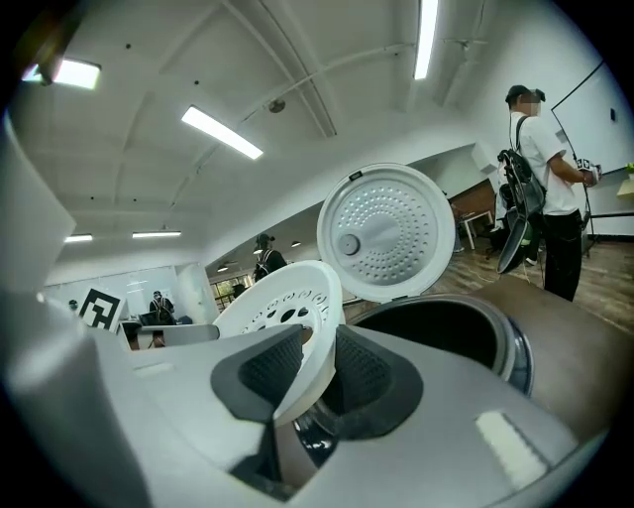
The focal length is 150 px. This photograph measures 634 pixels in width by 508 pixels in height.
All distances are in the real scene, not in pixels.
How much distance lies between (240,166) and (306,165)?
1.48 m

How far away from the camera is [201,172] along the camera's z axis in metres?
2.45

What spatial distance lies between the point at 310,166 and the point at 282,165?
2.197 feet

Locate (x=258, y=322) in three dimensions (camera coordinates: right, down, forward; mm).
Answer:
(-84, 97, 183)

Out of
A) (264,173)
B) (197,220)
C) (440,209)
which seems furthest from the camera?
(197,220)

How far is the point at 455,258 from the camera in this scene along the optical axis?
270.7 cm

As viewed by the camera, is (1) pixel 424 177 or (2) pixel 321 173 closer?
(1) pixel 424 177

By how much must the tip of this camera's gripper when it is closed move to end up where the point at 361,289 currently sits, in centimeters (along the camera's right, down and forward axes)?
(8.9, 2.3, 18.2)

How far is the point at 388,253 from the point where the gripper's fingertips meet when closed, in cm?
21.3

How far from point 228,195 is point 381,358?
4559 mm

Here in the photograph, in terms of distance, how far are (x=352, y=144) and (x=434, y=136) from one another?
1.62m

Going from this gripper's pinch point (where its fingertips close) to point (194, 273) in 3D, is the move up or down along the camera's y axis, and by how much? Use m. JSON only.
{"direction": "down", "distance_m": 0.692}

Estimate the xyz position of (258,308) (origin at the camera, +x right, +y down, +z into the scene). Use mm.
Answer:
(-88, 81, 195)

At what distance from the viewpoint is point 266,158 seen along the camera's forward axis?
286.7 centimetres

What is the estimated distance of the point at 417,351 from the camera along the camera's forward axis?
2.37 inches

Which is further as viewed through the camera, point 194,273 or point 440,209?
point 194,273

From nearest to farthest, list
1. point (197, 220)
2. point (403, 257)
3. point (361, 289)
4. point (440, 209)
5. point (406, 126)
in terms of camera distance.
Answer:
point (440, 209), point (403, 257), point (361, 289), point (406, 126), point (197, 220)

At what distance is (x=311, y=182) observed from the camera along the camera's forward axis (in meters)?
2.91

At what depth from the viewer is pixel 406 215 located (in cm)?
24.2

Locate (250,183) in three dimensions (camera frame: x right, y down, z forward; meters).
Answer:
(-1.723, -1.678, 3.304)

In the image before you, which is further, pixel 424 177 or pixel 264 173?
pixel 264 173

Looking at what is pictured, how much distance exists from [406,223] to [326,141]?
10.807ft

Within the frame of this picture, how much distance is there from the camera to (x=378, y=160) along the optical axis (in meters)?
2.43

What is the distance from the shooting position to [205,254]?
424.8cm

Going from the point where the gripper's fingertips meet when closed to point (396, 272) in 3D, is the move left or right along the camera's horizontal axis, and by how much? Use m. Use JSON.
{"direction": "right", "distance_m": 0.148}

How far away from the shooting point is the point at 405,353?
60mm

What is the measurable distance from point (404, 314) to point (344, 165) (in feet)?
9.96
